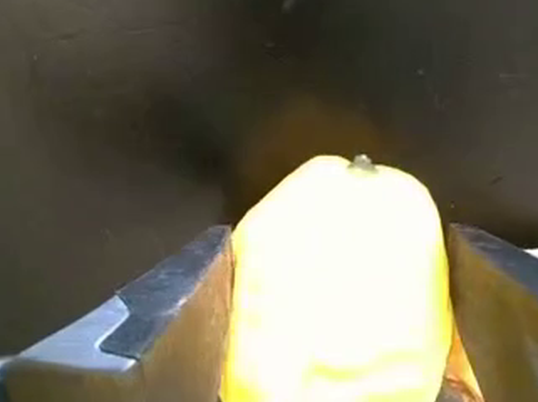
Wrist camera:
What distance is the glossy yellow plastic lemon at (x=337, y=292) from the camera at, in cm?

About 9.6 centimetres

Q: lateral offset of the glossy yellow plastic lemon at (x=337, y=292) from the end effector's fingertips. I need it in cm.

0.4 centimetres left

